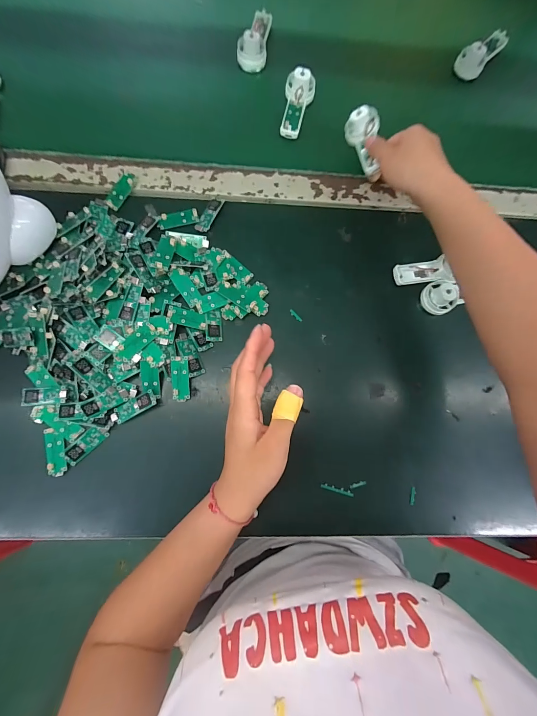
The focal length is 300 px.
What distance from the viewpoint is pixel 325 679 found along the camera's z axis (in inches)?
6.75

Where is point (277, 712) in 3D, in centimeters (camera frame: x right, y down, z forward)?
(0.5, 19.6, 16.0)

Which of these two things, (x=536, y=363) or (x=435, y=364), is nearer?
(x=536, y=363)

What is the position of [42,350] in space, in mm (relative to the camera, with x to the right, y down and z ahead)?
(-238, -8, 319)

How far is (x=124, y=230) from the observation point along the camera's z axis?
363 millimetres

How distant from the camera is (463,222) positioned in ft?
0.950

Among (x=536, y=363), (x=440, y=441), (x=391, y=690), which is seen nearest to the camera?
(x=391, y=690)

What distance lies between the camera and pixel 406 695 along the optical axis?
6.24 inches

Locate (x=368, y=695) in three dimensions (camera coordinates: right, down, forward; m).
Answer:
(0.056, 0.190, 0.162)

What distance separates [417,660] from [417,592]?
45mm

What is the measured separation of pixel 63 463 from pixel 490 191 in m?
0.626

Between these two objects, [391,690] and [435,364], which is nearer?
[391,690]

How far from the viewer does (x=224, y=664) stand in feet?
0.601

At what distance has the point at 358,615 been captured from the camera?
198 mm

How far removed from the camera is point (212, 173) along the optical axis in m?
0.390

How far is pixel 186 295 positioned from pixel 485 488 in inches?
16.60

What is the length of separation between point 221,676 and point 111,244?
40.1 cm

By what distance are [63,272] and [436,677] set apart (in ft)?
1.482

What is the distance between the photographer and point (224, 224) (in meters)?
0.371

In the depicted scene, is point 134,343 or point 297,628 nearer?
point 297,628

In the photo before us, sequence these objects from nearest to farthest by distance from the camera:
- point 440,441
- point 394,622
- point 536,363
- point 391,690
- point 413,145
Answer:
point 391,690 < point 394,622 < point 536,363 < point 413,145 < point 440,441

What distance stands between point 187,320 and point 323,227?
207 millimetres

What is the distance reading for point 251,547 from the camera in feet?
1.383
